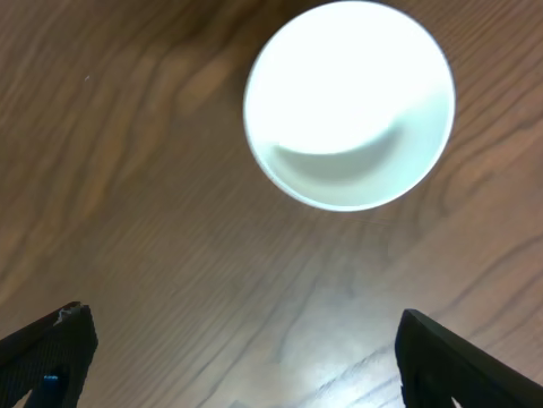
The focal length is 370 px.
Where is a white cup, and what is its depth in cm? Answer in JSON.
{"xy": [350, 101], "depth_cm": 25.5}
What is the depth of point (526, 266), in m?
0.257
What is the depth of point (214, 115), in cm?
26.2
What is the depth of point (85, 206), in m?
0.274
